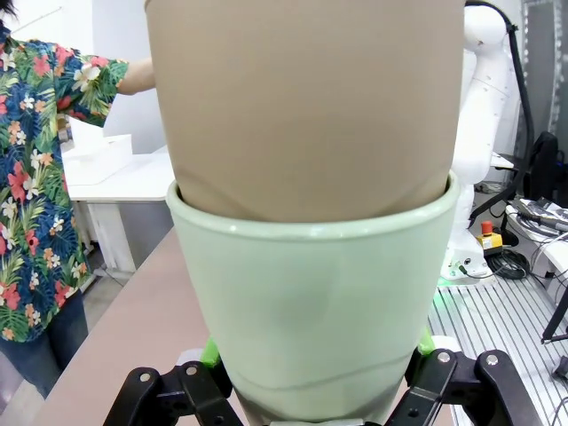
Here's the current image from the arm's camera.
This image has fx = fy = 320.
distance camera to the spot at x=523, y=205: 988 millimetres
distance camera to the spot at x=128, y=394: 78 millimetres
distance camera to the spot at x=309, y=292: 63 millimetres
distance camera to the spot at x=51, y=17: 2048 millimetres
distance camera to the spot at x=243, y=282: 66 millimetres
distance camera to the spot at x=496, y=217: 2532 millimetres
